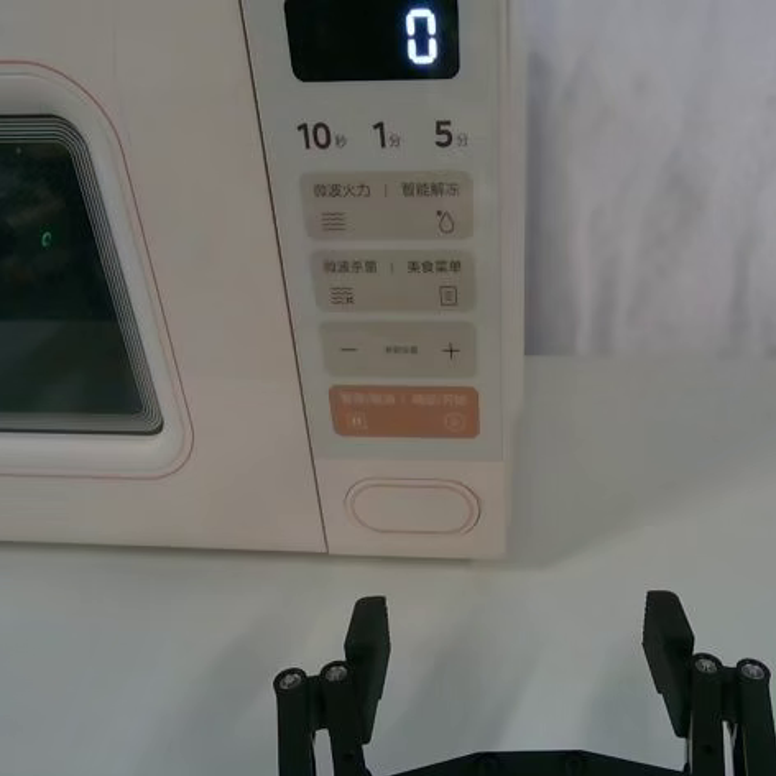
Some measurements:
The depth of the button at (382, 505) is 27.6 cm.
The physical length of the button at (382, 505) comes to roughly 5.7 cm.
